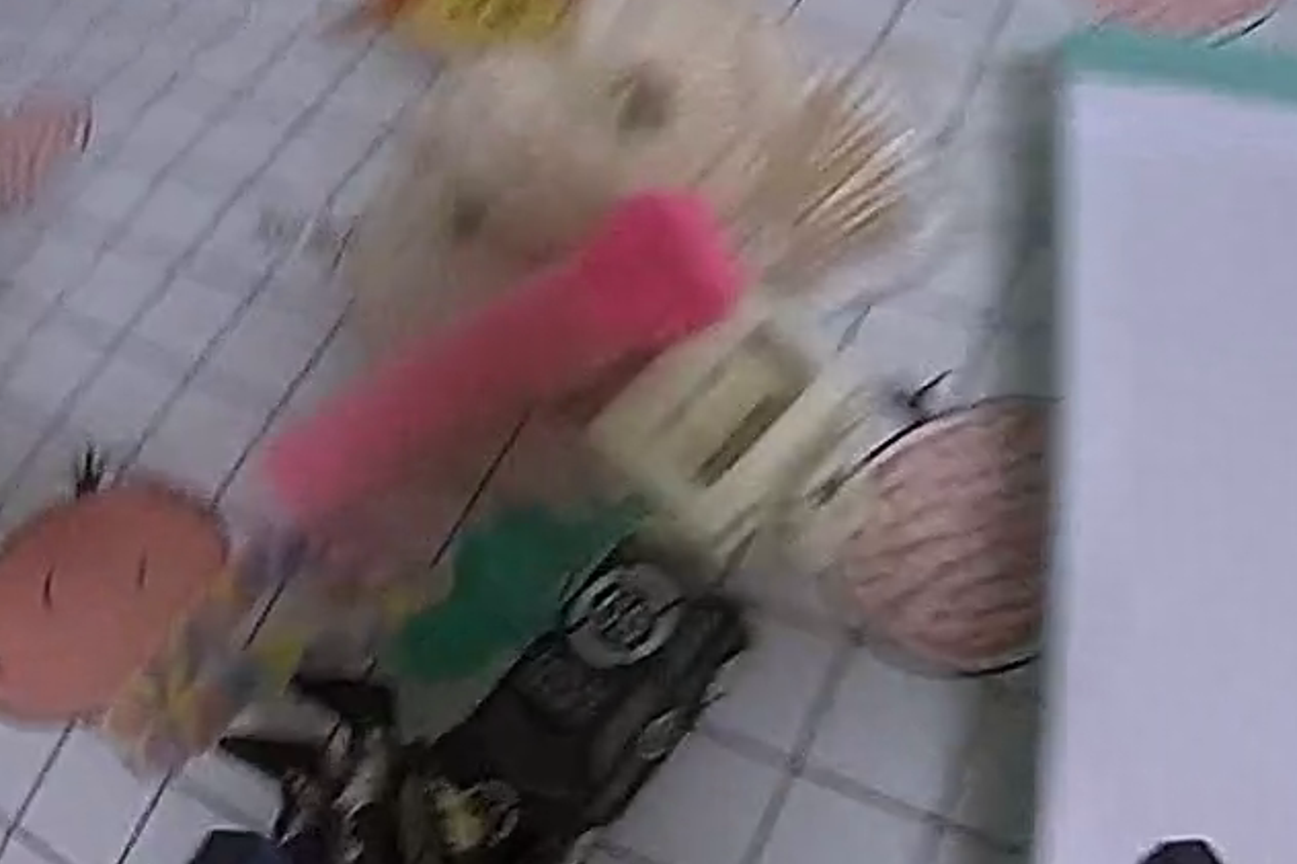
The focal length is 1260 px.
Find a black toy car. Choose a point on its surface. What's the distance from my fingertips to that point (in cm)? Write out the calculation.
Where the fingertips would meet: pixel (705, 852), depth ≈ 12.9 cm
Black toy car: pixel (565, 739), depth ≈ 21.5 cm
Forward = object depth - fingertip depth = 21.5 - 12.9 = 8.6 cm
Right of the fingertips ≈ -2.3 cm
Down from the fingertips ≈ 0.4 cm
Straight-line distance = √(forward² + right² + down²) = √(8.6² + (-2.3)² + 0.4²) = 8.9 cm
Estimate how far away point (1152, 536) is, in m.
0.253
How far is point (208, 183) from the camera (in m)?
0.334
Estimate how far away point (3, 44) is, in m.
0.389
